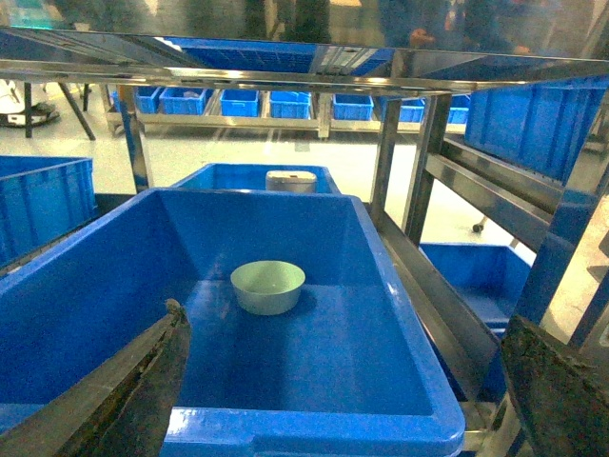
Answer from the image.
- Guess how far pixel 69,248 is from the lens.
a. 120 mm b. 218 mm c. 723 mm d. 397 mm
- d
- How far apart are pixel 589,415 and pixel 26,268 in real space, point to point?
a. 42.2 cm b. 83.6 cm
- a
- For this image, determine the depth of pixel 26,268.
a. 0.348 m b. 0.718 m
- a
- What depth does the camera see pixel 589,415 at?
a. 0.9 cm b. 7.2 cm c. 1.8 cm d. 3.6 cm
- b
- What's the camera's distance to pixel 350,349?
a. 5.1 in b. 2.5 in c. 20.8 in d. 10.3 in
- c
